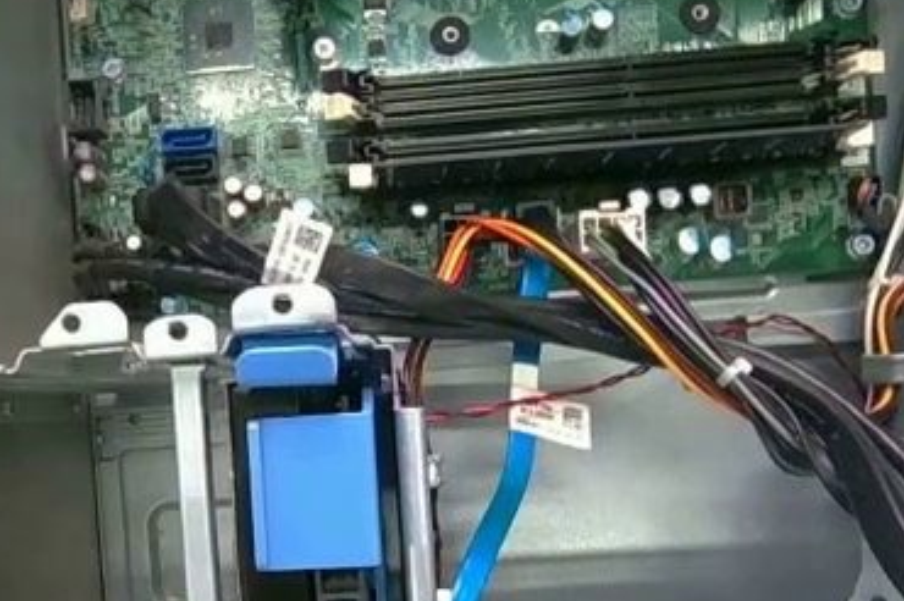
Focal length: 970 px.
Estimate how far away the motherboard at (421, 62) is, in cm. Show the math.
True size: about 23.9 cm
Endpoints: (67, 62), (878, 62)
Size in the image = 878 - 67 = 811 px
Distance = focal length * true size / size in the image = 970 * 23.9 / 811 = 28.6 cm
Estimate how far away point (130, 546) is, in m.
0.320
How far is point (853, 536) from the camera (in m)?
0.309
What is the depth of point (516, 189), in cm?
29.0
